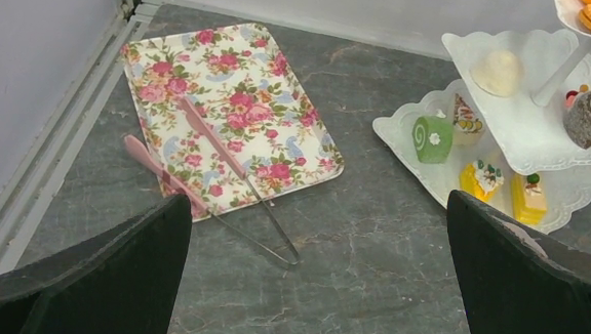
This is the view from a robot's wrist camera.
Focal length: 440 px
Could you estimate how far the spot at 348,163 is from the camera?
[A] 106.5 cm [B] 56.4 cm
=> [B]
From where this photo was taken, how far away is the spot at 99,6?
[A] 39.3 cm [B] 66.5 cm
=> [B]
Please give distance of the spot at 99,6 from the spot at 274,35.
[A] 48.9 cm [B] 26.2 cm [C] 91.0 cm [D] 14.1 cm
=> [B]
